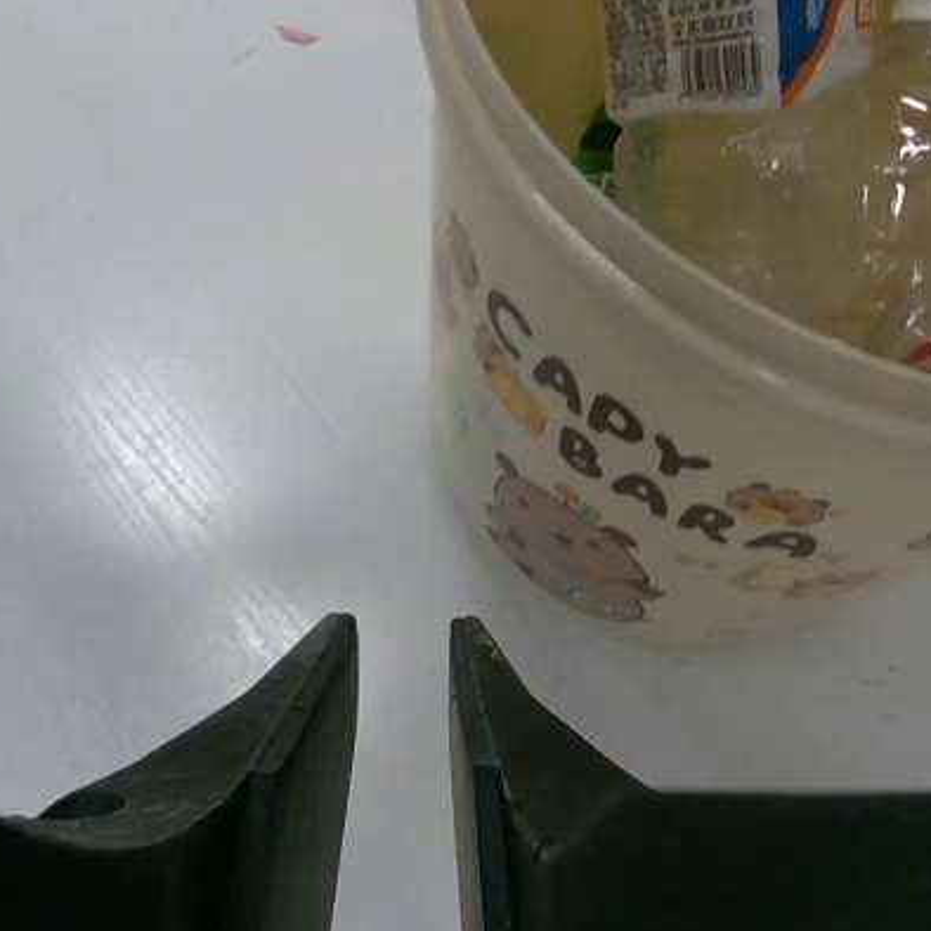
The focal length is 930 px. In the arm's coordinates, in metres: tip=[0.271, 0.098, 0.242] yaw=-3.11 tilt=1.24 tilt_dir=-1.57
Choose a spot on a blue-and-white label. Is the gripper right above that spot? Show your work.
Blue-and-white label: pixel (724, 15)
Where the gripper would land: (381, 780)
Gap right in the picture ≈ 0.078 m
Gap up in the picture ≈ 0.164 m
Picture right, in the arm's axes = (cos(yaw), sin(yaw)) = (cos(-3.11), sin(-3.11)) = (-1.000, -0.032)
Picture up, in the arm's axes = (-sin(yaw), cos(yaw)) = (0.032, -1.000)
Move = gap right × picture right + gap up × picture up = 0.078 × (-1.000, -0.032) + 0.164 × (0.032, -1.000) = (-0.073, -0.166) m
Goal = tip + move = (0.271, 0.098) + (-0.073, -0.166) = (0.198, -0.068) m
Length of the move = √((-0.073)² + (-0.166)²) = 0.181 m
Lined up (within 0.02 m)? 0.181 ≥ 0.02, so no
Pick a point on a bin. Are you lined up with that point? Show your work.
Bin: pixel (606, 431)
Where the gripper would land: (381, 780)
Gap right in the picture ≈ 0.050 m
Gap up in the picture ≈ 0.064 m
Picture right, in the arm's axes = (cos(yaw), sin(yaw)) = (cos(-3.11), sin(-3.11)) = (-1.000, -0.032)
Picture up, in the arm's axes = (-sin(yaw), cos(yaw)) = (0.032, -1.000)
Move = gap right × picture right + gap up × picture up = 0.050 × (-1.000, -0.032) + 0.064 × (0.032, -1.000) = (-0.048, -0.066) m
Goal = tip + move = (0.271, 0.098) + (-0.048, -0.066) = (0.223, 0.032) m
Length of the move = √((-0.048)² + (-0.066)²) = 0.082 m
Lined up (within 0.02 m)? 0.082 ≥ 0.02, so no
